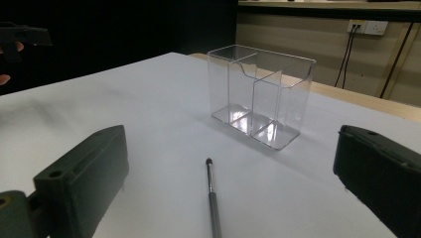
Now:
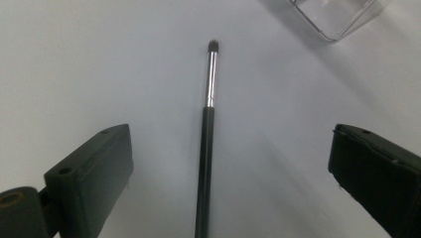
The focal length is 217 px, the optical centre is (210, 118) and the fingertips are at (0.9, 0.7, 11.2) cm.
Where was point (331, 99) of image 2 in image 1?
[289, 179]
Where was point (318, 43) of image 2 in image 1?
[270, 152]
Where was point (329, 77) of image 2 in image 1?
[283, 168]
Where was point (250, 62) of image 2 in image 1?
[233, 167]
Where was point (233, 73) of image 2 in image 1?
[224, 174]
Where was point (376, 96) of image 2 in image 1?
[316, 173]
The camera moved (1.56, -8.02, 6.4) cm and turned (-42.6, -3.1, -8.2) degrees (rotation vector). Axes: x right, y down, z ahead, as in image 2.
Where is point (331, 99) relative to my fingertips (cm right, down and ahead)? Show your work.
Match in image 1: (289, 179)
Lens distortion: small
Corrected for the turn = (289, 179) rotated by (42.6, 3.1, 8.2) degrees = (310, 22)
Parallax in y = 22 − 99 = -77 px
Pixels from centre = 22 − 118 = -96 px
Depth = (focal length × move down − pixels from centre × move ahead) ÷ parallax = (217 × (-8.02) − (-96) × 6.4) ÷ (-77) = (-1740.34 − (-614.4)) ÷ (-77) = -1125.94 ÷ (-77) = 14.6 cm
Right of the camera = (x − centre x) × depth ÷ focal length = (331 − 210) × 14.6 ÷ 217 = 8.1 cm
Down from the camera = (y − centre y) × depth ÷ focal length = (99 − 118) × 14.6 ÷ 217 = -1.3 cm
From the fingertips = (right, down, depth) − fingertips = (8.1, -1.3, 14.6) − (0.9, 0.7, 11.2) = (7.2, -2.0, 3.4) cm
Would the fingertips close on that exact spot? no
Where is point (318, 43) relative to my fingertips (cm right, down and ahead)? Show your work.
Match in image 1: (270, 152)
Lens distortion: small
Corrected for the turn = (270, 152) rotated by (42.6, 3.1, 8.2) degrees = (302, -15)
Parallax in y = -15 − 43 = -58 px
Pixels from centre = -15 − 118 = -133 px
Depth = (focal length × move down − pixels from centre × move ahead) ÷ parallax = (217 × (-8.02) − (-133) × 6.4) ÷ (-58) = (-1740.34 − (-851.2)) ÷ (-58) = -889.14 ÷ (-58) = 15.3 cm
Right of the camera = (x − centre x) × depth ÷ focal length = (318 − 210) × 15.3 ÷ 217 = 7.6 cm
Down from the camera = (y − centre y) × depth ÷ focal length = (43 − 118) × 15.3 ÷ 217 = -5.3 cm
From the fingertips = (right, down, depth) − fingertips = (7.6, -5.3, 15.3) − (0.9, 0.7, 11.2) = (6.7, -6.0, 4.1) cm
Would the fingertips close on that exact spot? no
